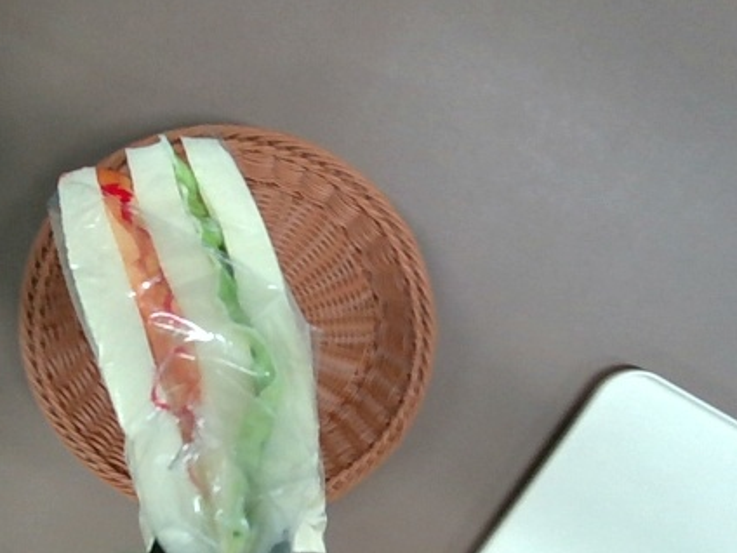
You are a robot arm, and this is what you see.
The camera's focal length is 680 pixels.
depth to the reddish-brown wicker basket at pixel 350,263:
20 inches.
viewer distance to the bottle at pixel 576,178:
Bottle not visible.
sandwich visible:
True.
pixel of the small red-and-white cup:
No small red-and-white cup in this image.
